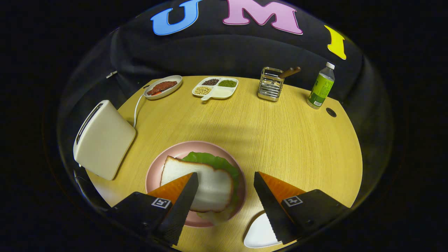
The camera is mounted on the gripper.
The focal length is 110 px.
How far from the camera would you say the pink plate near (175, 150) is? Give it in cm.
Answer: ~22.8 cm
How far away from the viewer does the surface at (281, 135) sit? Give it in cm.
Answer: ~26.3 cm
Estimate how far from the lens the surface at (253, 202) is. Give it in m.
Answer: ~0.172 m
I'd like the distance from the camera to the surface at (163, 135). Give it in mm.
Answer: ~285 mm
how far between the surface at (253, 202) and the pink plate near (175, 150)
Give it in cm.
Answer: ~20.2 cm
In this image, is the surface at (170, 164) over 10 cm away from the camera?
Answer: yes
